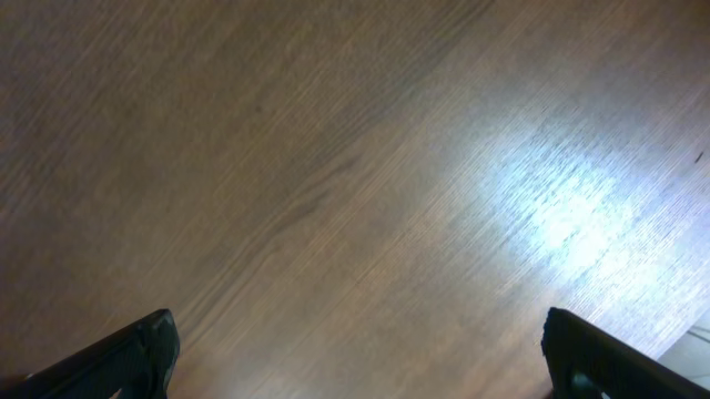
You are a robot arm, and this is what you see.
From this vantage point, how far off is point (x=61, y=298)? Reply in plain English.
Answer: Measured from the camera, point (x=61, y=298) is 293 millimeters away.
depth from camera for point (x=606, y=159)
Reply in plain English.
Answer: The distance from the camera to point (x=606, y=159) is 318 millimeters.
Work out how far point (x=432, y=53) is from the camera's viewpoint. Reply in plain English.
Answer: Point (x=432, y=53) is at a depth of 285 millimeters.
